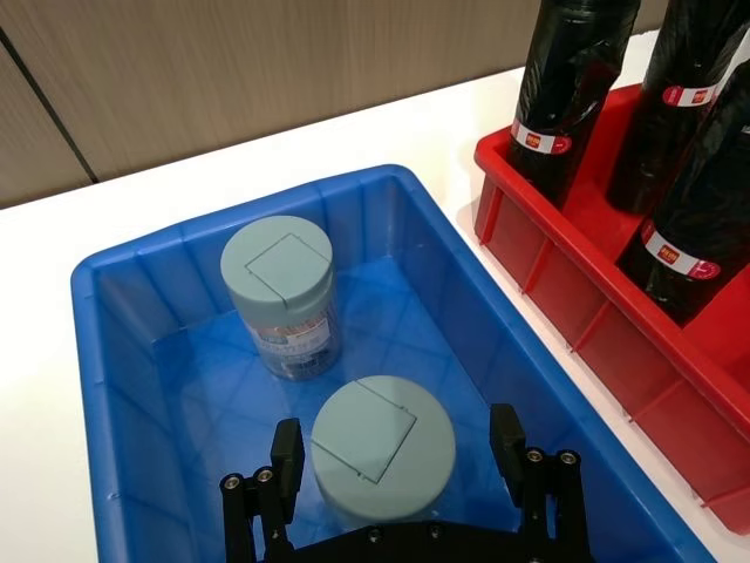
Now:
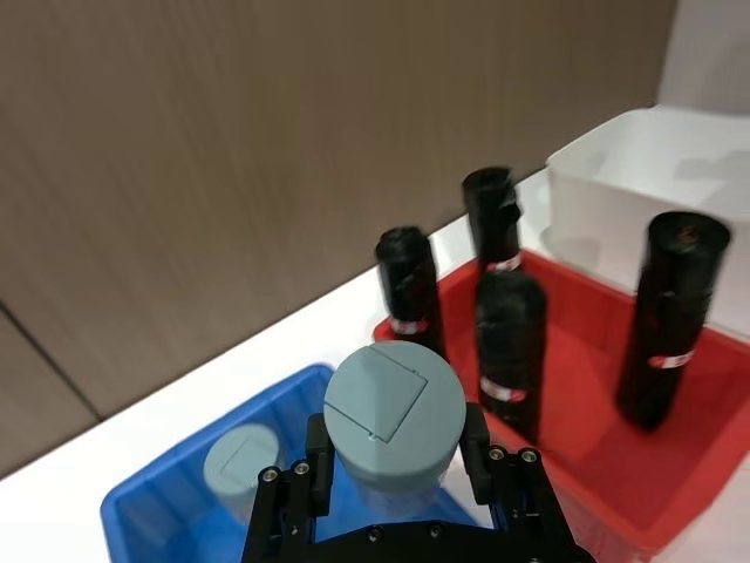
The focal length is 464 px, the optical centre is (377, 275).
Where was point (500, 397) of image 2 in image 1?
[677, 267]
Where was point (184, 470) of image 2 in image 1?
[191, 256]
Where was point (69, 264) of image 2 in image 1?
out of view
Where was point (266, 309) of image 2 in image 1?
[322, 96]
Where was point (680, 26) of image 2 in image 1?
out of view
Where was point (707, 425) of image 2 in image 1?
out of view
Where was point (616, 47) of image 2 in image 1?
out of view
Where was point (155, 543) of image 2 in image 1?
[142, 337]
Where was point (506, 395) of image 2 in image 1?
[689, 268]
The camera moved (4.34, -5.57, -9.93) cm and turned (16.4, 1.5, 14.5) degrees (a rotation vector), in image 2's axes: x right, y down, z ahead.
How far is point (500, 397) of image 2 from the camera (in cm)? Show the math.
Same point in image 1: (677, 267)
Lens distortion: small
With the camera's turn undone = (677, 267) rotated by (-16.4, -1.5, -14.5) degrees = (669, 326)
Shift in x = 669 − 500 = 169 px
Pixels from centre = 669 − 377 = 292 px
Depth = (focal length × move right − pixels from centre × move ahead) ÷ shift = (464 × 4.34 − 292 × (-9.93)) ÷ 169 = (2013.76 − (-2899.56)) ÷ 169 = 4913.32 ÷ 169 = 29.1 cm
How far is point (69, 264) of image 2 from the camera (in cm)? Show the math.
Same point in image 1: out of view, so can't triangulate
Depth by eye ≈ 37.6 cm
